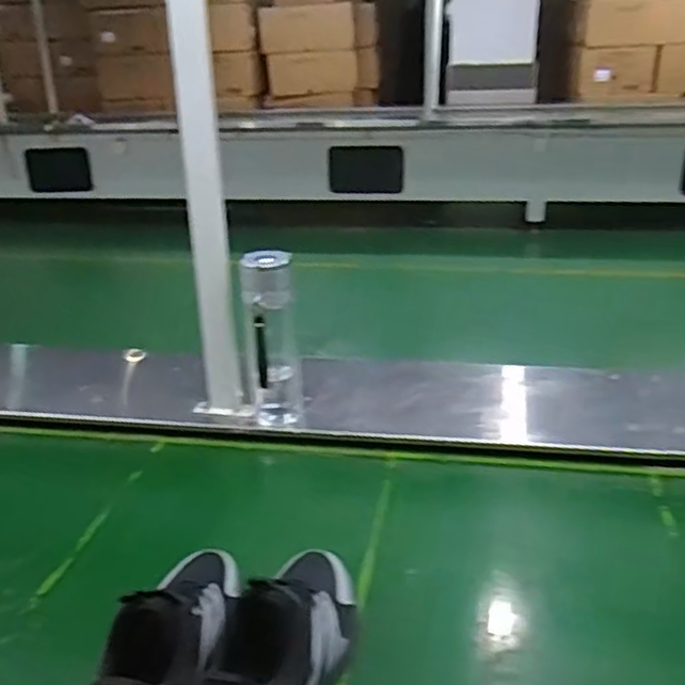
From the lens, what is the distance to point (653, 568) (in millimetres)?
796

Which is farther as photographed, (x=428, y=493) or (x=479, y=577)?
(x=428, y=493)

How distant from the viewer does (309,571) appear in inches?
27.94

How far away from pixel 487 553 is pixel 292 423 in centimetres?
36.4

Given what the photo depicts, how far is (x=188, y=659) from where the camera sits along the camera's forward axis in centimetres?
58.6

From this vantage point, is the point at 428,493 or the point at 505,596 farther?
the point at 428,493

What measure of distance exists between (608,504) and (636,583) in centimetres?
13.6

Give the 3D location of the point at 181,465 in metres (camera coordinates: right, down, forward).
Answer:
(-0.226, 0.173, 1.010)

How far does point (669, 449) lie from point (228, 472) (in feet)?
1.98

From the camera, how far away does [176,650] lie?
57.7cm

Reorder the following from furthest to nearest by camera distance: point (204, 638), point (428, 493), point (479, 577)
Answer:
1. point (428, 493)
2. point (479, 577)
3. point (204, 638)

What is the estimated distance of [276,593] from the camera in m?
0.58

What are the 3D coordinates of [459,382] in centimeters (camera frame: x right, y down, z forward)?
(18.3, 6.3, 112.4)

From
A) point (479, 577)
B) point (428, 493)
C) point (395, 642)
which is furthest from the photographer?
point (428, 493)

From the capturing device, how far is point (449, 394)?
1.11 m

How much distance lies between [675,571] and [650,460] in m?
0.20

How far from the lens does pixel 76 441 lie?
1.07 m

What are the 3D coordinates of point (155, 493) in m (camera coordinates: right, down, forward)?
(-0.246, 0.199, 0.946)

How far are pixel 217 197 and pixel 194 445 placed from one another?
35.7cm

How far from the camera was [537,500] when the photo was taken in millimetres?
911

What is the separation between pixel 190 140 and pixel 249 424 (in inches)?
15.89

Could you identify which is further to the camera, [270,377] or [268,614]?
[270,377]

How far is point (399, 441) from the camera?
41.61 inches
